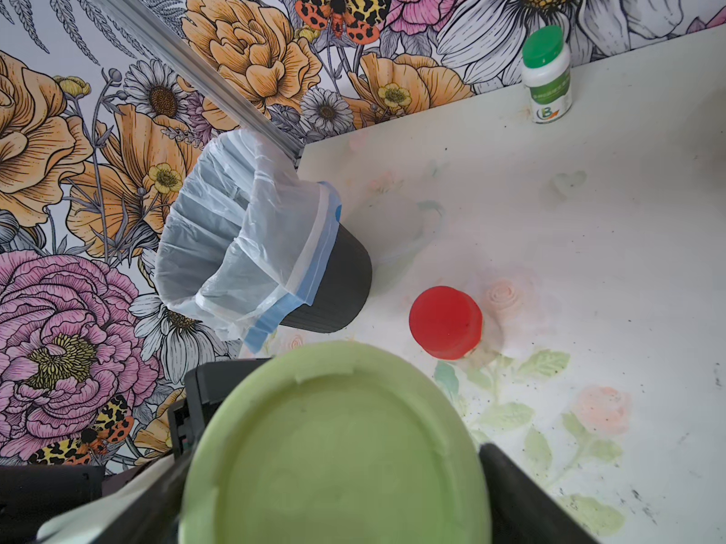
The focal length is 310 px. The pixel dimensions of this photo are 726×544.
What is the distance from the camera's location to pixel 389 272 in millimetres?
528

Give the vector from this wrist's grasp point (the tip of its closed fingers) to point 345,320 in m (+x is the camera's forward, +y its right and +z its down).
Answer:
(0.431, -0.027, 0.025)

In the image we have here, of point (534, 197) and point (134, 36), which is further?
point (134, 36)

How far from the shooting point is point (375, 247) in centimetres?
56.0

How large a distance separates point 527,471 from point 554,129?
0.411 metres

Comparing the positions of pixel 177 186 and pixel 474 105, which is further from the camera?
pixel 177 186

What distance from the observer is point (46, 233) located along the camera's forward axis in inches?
18.63

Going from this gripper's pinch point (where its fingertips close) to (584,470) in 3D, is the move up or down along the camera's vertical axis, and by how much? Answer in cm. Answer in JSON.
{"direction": "down", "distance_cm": 13.4}

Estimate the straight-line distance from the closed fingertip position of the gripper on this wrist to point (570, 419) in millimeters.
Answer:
348

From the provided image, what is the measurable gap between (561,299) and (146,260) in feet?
2.316

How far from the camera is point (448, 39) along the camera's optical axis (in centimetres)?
47.9

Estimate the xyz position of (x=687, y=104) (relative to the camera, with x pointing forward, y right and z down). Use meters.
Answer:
(0.376, 0.360, -0.174)

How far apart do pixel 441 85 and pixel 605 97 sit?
0.237m

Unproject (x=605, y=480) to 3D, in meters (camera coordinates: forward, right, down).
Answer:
(0.309, 0.236, 0.191)

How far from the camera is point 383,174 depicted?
605 millimetres

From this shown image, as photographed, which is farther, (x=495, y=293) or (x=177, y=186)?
(x=177, y=186)

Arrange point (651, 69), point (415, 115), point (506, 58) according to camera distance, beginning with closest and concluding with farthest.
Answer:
1. point (651, 69)
2. point (506, 58)
3. point (415, 115)

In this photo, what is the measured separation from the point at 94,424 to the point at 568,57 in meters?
0.919

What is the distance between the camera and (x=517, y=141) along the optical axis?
0.475 metres

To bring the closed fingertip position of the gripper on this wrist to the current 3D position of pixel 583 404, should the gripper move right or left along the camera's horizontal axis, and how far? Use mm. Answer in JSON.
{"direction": "right", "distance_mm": 239}

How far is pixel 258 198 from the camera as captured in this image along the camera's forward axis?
313 mm

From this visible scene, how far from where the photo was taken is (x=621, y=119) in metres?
0.407

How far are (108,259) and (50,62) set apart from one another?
0.994 feet

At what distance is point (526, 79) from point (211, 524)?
0.505 meters

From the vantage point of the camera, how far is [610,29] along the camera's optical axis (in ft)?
1.392

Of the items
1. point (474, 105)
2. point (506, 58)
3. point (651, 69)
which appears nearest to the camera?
point (651, 69)

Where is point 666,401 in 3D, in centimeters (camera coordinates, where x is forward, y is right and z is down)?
(30.6, 28.7, 11.5)
